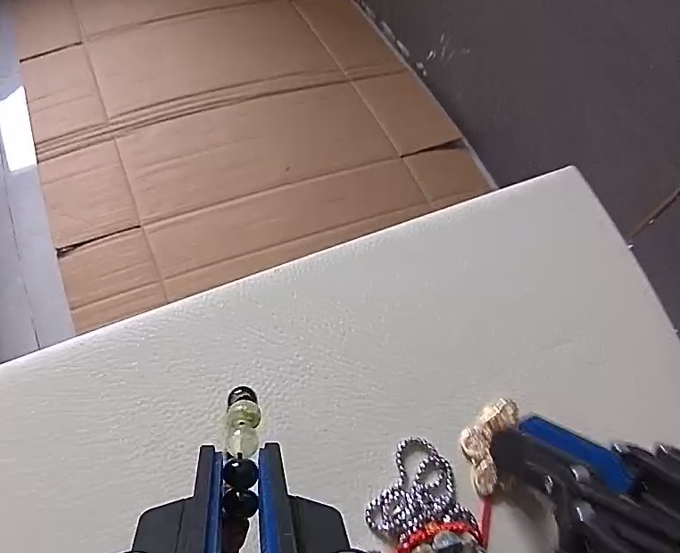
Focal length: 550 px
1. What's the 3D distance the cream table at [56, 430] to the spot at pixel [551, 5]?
0.765m
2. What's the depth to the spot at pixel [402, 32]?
0.993m
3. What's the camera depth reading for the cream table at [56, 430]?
0.191m
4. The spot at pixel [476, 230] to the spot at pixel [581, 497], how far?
0.152m
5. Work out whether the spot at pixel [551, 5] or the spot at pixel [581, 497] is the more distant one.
the spot at pixel [551, 5]
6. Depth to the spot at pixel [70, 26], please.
0.911m
